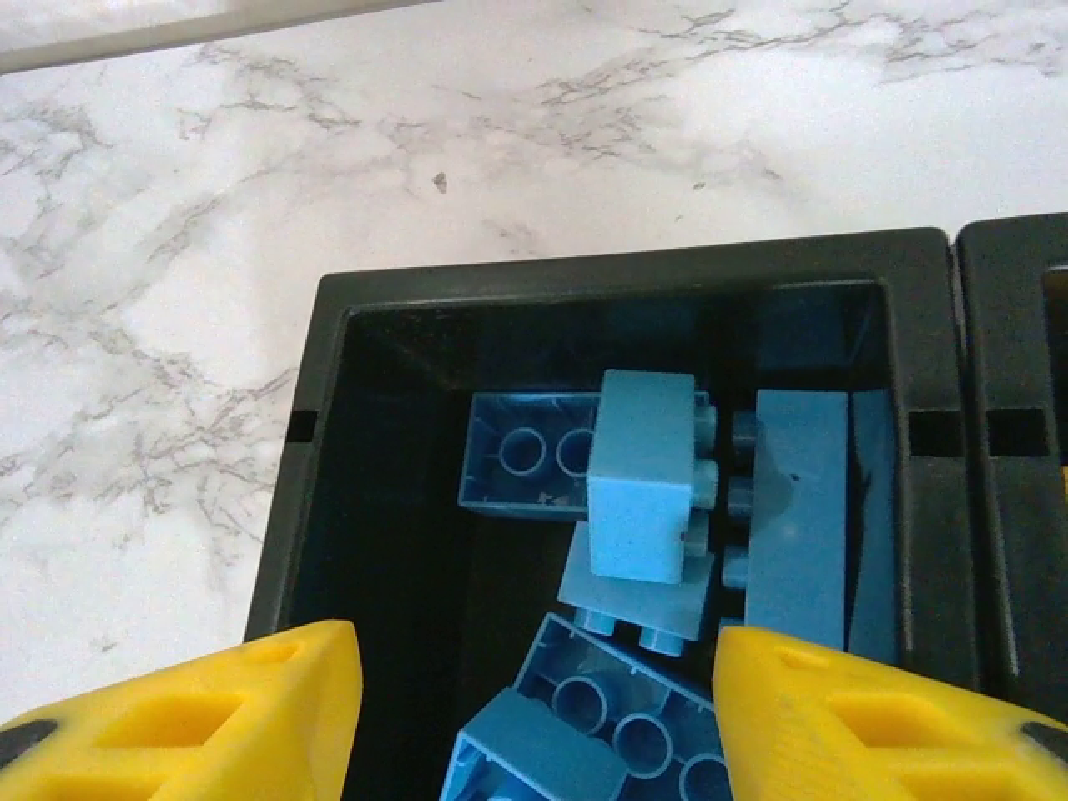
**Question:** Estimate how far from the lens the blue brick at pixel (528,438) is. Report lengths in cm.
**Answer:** About 17.7 cm

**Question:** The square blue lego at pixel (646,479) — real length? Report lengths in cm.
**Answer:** About 4.3 cm

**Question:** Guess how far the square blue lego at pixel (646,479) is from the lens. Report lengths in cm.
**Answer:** About 12.1 cm

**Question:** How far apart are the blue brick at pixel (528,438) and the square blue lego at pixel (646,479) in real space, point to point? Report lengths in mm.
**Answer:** About 61 mm

